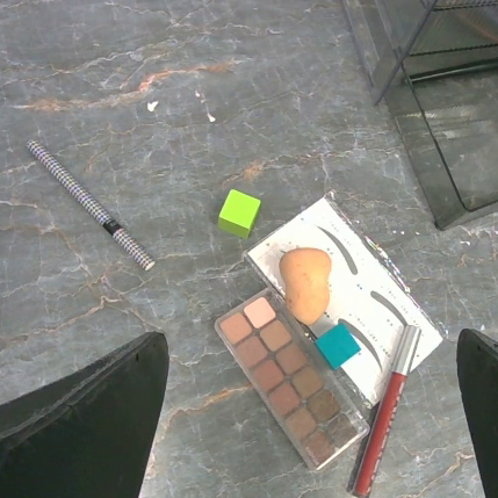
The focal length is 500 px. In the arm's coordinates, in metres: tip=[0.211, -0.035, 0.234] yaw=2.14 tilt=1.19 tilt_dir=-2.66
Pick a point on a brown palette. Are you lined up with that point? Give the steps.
Brown palette: at (320, 420)
Spot straight below the gripper: (248, 396)
Error right in the image ≈ 0.052 m
Error up in the image ≈ -0.018 m
Image right, in the arm's axes = (cos(yaw), sin(yaw)) = (cos(2.14), sin(2.14)) = (-0.539, 0.842)
Image up, in the arm's axes = (-sin(yaw), cos(yaw)) = (-0.842, -0.539)
Move = error right × image right + error up × image up = 0.052 × (-0.539, 0.842) + (-0.018) × (-0.842, -0.539) = (-0.013, 0.053) m
New position = tip + move = (0.211, -0.035) + (-0.013, 0.053) = (0.198, 0.018) m
Length of the move = √((-0.013)² + 0.053²) = 0.055 m
Lined up (within 0.02 m)? 0.055 ≥ 0.02, so no
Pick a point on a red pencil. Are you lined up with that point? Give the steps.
Red pencil: at (402, 359)
Spot straight below the gripper: (248, 396)
Error right in the image ≈ 0.115 m
Error up in the image ≈ 0.027 m
Image right, in the arm's axes = (cos(yaw), sin(yaw)) = (cos(2.14), sin(2.14)) = (-0.539, 0.842)
Image up, in the arm's axes = (-sin(yaw), cos(yaw)) = (-0.842, -0.539)
Move = error right × image right + error up × image up = 0.115 × (-0.539, 0.842) + 0.027 × (-0.842, -0.539) = (-0.085, 0.082) m
New position = tip + move = (0.211, -0.035) + (-0.085, 0.082) = (0.126, 0.047) m
Length of the move = √((-0.085)² + 0.082²) = 0.118 m
Lined up (within 0.02 m)? 0.118 ≥ 0.02, so no
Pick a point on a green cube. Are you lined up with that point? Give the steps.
Green cube: at (238, 214)
Spot straight below the gripper: (248, 396)
Error right in the image ≈ -0.013 m
Error up in the image ≈ 0.128 m
Image right, in the arm's axes = (cos(yaw), sin(yaw)) = (cos(2.14), sin(2.14)) = (-0.539, 0.842)
Image up, in the arm's axes = (-sin(yaw), cos(yaw)) = (-0.842, -0.539)
Move = error right × image right + error up × image up = -0.013 × (-0.539, 0.842) + 0.128 × (-0.842, -0.539) = (-0.101, -0.080) m
New position = tip + move = (0.211, -0.035) + (-0.101, -0.080) = (0.110, -0.115) m
Length of the move = √((-0.101)² + (-0.080)²) = 0.129 m
Lined up (within 0.02 m)? 0.129 ≥ 0.02, so no
